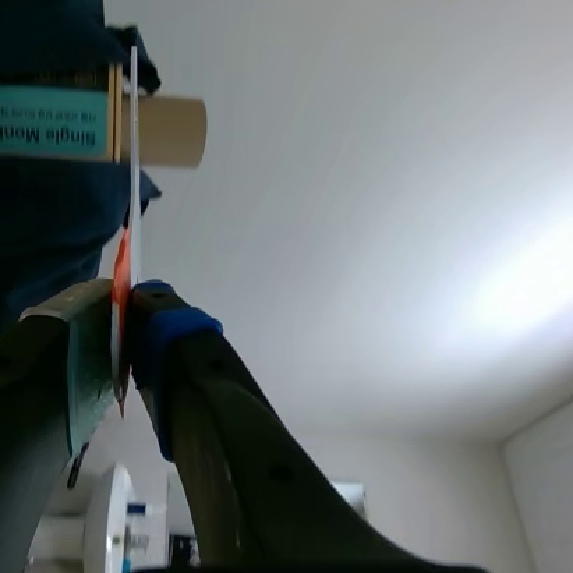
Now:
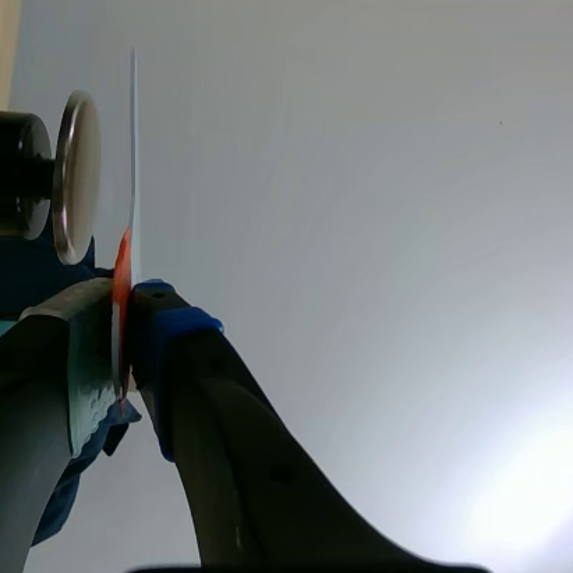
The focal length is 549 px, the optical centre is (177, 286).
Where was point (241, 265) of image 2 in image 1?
[272, 26]
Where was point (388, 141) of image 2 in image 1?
out of view
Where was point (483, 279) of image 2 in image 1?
[550, 41]
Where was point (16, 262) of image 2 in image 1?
[11, 13]
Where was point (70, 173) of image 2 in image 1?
moved
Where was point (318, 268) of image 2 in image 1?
[360, 29]
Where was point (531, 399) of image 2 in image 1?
[571, 180]
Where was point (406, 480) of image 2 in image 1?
[424, 261]
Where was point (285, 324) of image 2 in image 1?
[316, 96]
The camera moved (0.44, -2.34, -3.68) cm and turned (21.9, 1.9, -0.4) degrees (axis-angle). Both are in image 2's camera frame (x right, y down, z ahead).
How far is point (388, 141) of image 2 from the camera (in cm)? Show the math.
In image 1: out of view, so can't triangulate
Depth ≈ 95.2 cm
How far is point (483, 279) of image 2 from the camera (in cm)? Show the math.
In image 1: (550, 41)
Lens distortion: too large to triangulate
Depth ≈ 107.5 cm
